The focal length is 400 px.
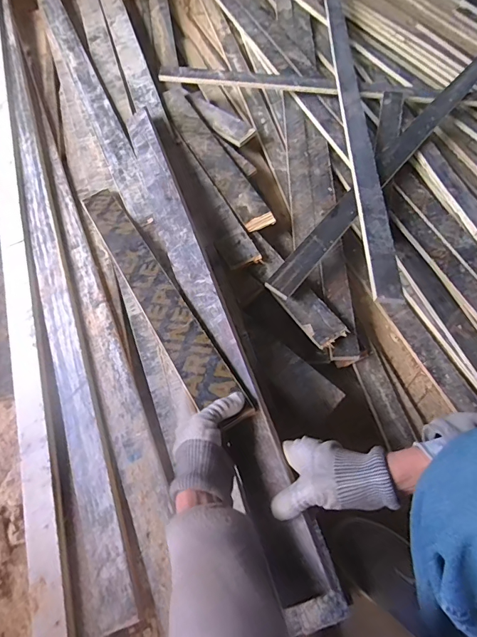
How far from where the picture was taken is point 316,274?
0.824m

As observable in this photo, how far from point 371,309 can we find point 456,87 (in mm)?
695

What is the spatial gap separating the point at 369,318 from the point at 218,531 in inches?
22.92

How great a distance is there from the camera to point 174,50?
121.2 cm

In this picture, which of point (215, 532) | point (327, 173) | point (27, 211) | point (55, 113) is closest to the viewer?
point (215, 532)

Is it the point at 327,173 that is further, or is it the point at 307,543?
the point at 327,173

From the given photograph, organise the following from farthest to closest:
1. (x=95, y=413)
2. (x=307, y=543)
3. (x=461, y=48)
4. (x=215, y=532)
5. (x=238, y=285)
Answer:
(x=461, y=48) > (x=238, y=285) > (x=95, y=413) > (x=307, y=543) > (x=215, y=532)

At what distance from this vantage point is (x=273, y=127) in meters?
1.085

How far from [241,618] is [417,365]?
0.585 m

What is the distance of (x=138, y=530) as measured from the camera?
0.581 metres

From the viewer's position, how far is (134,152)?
89.4cm

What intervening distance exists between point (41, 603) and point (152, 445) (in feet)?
0.829

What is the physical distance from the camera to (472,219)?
0.825m

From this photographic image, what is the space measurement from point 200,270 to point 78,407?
30.0 centimetres

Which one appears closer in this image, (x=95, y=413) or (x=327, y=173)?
(x=95, y=413)

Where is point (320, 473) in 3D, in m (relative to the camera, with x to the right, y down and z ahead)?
(0.086, 0.161, 0.420)

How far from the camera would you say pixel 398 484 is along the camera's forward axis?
40.3 cm

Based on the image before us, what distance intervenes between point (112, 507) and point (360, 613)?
402mm

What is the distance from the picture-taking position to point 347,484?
1.333ft

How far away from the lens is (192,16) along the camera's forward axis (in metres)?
1.374

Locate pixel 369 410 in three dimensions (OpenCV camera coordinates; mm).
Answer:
(236, 164, 725)

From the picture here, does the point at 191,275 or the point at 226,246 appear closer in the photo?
the point at 191,275

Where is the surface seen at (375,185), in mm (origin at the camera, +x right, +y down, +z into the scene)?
(274, -265, 806)
